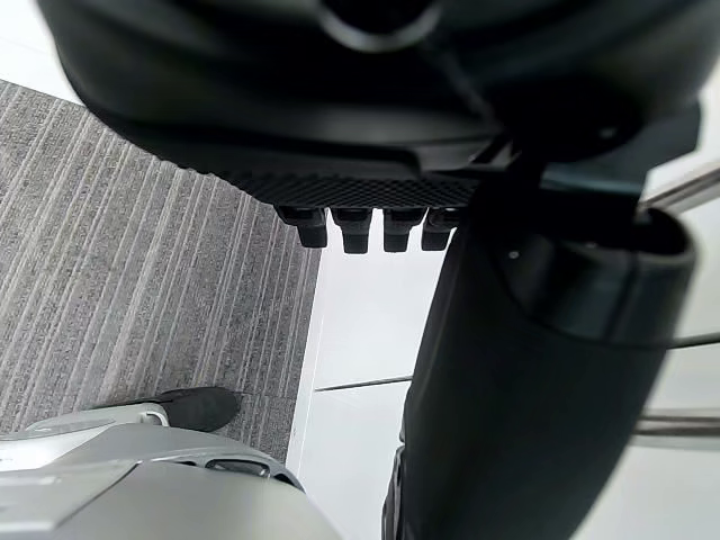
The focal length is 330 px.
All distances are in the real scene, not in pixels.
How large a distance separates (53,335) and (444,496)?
61.2 centimetres

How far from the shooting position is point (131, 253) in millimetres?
535

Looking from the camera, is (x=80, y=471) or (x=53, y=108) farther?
(x=53, y=108)

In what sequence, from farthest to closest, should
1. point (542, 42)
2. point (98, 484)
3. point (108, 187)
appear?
point (108, 187), point (98, 484), point (542, 42)

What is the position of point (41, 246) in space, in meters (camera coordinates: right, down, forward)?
(-0.482, -0.057, 0.485)

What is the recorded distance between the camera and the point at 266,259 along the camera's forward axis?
2.055 ft

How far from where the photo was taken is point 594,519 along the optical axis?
127mm

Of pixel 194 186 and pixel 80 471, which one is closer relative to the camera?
pixel 80 471

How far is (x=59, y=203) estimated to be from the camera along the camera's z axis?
1.672ft

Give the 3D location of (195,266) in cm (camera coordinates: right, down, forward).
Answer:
(-30.2, -3.5, 57.1)

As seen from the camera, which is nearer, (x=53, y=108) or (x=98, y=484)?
(x=98, y=484)

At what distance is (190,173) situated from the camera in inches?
24.07

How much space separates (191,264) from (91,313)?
0.150 metres

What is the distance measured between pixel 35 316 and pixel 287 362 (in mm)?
354

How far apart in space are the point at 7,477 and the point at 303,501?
0.103 metres

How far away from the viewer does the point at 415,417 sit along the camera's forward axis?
66 mm

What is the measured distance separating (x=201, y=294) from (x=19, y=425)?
27.6 cm

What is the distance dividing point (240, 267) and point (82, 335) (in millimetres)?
239

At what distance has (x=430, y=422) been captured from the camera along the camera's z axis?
0.062 metres

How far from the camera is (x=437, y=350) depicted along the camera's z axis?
0.061 m

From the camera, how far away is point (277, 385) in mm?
574

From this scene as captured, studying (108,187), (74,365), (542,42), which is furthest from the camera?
(108,187)

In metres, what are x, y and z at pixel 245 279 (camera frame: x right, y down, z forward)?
(-0.228, -0.013, 0.600)
